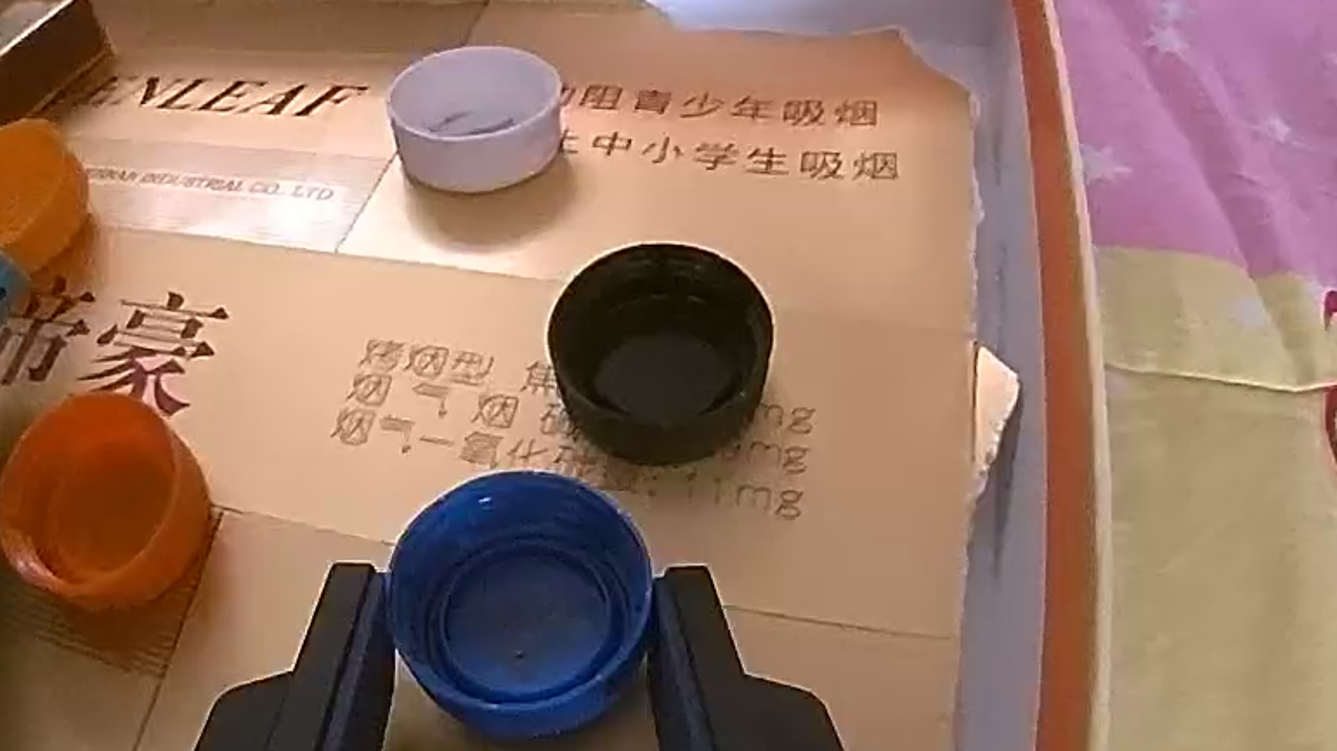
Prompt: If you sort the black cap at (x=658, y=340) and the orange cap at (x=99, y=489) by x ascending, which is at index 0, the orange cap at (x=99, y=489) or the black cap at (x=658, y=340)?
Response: the orange cap

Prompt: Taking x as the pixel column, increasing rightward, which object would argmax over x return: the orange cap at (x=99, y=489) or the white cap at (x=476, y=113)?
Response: the white cap

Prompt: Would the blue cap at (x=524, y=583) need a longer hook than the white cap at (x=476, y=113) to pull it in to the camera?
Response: no

